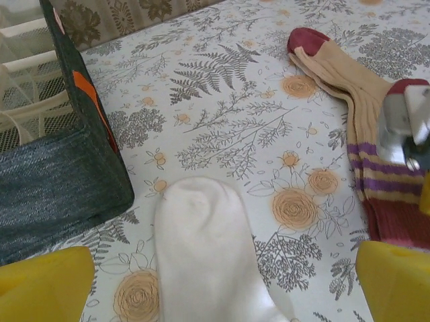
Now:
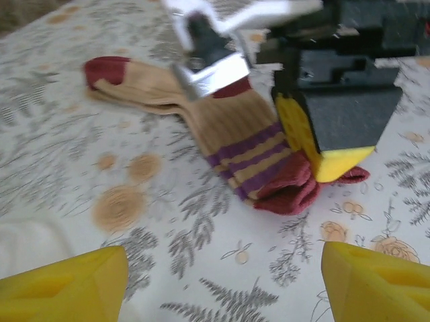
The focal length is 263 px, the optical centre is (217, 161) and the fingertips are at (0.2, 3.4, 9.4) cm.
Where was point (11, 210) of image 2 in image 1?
[209, 167]
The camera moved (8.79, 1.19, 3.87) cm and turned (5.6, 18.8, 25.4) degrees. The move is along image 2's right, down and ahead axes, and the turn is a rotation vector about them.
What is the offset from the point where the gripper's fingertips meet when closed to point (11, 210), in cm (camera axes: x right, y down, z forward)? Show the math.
Match in image 1: (209, 167)
Lens distortion: small
Corrected for the turn = (209, 167) rotated by (-5.6, -18.8, -25.4) degrees = (131, 216)
Shift in x = 131 − 11 = 120 px
Pixels from centre = 131 − 217 = -86 px
Depth = (focal length × move right − pixels from centre × move ahead) ÷ shift = (263 × 8.79 − (-86) × 3.87) ÷ 120 = (2311.77 − (-332.82)) ÷ 120 = 2644.59 ÷ 120 = 22.0 cm
Right of the camera ≈ -17.5 cm
Down from the camera ≈ 4.2 cm
Offset = (right, down, depth) − fingertips = (-17.5, 4.2, 22.0) − (0.2, 3.4, 9.4) = (-17.7, 0.8, 12.6) cm
Would the fingertips close on that exact spot? no
